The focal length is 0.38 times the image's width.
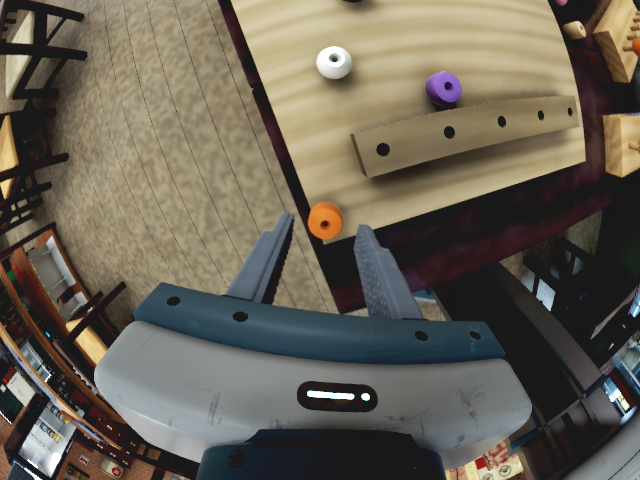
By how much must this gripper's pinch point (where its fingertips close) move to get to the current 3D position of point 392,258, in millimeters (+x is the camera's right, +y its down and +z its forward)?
(41, 19, -59)

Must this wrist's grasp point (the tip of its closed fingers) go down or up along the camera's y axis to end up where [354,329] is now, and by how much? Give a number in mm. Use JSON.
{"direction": "down", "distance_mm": 35}

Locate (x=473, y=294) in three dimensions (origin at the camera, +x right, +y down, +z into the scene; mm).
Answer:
(440, 156, 596)

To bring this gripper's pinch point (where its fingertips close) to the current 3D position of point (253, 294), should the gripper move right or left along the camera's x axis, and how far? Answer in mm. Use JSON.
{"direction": "left", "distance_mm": 32}

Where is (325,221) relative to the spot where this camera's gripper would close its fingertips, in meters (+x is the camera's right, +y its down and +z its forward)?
(0.001, -0.011, 0.033)

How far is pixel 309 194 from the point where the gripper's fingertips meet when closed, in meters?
0.05

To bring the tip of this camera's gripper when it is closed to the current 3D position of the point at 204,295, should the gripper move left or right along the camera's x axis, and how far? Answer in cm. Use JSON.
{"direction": "left", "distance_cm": 4.3}

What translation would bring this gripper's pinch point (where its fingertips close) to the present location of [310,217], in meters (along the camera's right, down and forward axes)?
(-0.013, -0.014, 0.016)

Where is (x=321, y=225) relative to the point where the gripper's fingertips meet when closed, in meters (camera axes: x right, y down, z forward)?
(-0.003, -0.006, 0.016)

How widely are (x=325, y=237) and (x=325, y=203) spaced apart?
0.106ft

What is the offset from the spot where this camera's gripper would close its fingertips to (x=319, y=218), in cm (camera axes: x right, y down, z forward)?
(-0.5, -1.2, 1.2)

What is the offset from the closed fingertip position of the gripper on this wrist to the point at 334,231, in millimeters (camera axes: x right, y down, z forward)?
(9, -1, 17)

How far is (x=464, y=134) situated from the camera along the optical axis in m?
0.18

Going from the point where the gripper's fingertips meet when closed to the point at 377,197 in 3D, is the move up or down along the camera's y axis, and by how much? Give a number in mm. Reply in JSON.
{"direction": "up", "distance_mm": 35}

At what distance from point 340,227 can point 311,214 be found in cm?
2.9

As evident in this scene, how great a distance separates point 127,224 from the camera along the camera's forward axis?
1071 millimetres

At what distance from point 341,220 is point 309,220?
0.03 metres

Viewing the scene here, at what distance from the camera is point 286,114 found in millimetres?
207

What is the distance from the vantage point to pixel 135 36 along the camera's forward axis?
0.66 meters

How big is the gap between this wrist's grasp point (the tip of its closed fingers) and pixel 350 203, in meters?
0.05
